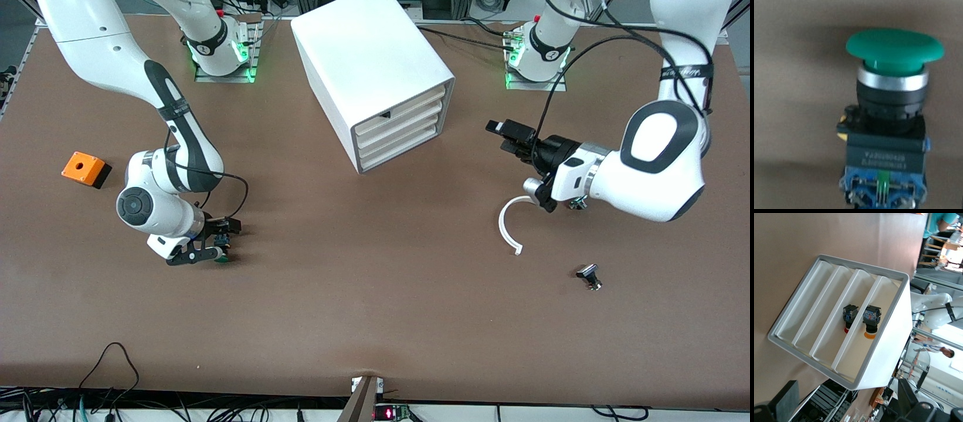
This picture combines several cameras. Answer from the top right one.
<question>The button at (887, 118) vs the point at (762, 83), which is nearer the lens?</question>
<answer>The button at (887, 118)</answer>
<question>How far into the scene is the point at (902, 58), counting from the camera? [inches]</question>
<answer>~5.2 in</answer>
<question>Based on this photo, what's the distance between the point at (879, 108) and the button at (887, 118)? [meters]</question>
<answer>~0.005 m</answer>
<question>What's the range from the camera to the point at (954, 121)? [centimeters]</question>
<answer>~17.3 cm</answer>
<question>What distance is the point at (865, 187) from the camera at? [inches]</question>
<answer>~6.0 in</answer>
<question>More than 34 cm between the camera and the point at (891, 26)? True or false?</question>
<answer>False</answer>
